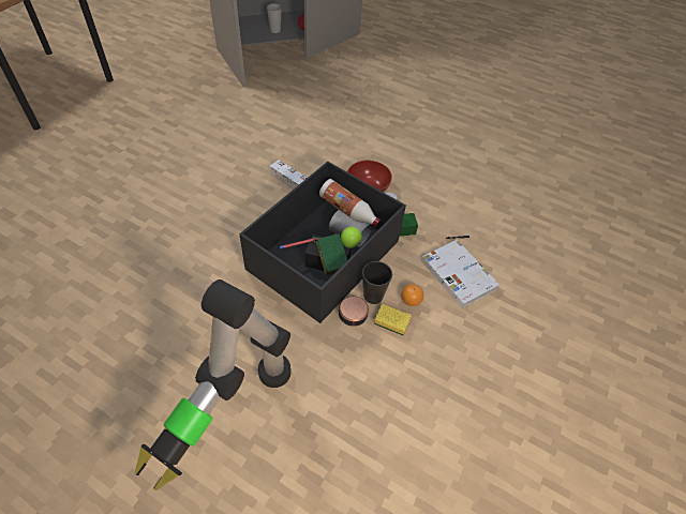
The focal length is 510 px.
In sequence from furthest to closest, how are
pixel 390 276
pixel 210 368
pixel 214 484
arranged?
pixel 390 276, pixel 214 484, pixel 210 368

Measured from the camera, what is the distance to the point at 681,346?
4.891ft

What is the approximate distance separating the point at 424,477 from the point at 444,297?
1.726 feet

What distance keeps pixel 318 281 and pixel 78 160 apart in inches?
40.40

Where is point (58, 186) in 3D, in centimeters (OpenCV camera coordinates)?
(-99.3, -24.5, 174.3)

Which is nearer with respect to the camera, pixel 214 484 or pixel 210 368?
pixel 210 368

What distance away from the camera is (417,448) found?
4.164 ft

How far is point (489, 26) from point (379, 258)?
5.225 feet

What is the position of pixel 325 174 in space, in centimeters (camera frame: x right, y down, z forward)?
(-5.8, -26.9, 165.9)

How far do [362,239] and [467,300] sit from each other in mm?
377

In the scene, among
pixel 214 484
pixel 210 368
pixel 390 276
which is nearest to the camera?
pixel 210 368

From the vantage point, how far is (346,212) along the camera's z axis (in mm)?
1567

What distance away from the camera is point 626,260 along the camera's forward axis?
5.491ft

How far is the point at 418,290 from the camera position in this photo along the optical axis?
1486 mm

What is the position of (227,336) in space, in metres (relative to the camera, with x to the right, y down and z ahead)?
(-0.212, 0.147, 0.932)

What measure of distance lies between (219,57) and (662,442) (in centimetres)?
214.8

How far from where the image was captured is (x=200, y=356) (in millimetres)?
1384

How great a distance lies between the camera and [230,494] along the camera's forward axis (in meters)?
1.177

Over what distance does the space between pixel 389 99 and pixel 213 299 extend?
1507 millimetres

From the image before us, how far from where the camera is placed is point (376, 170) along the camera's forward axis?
1829 mm

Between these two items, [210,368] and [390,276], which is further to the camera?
[390,276]

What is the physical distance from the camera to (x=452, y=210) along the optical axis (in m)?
1.771
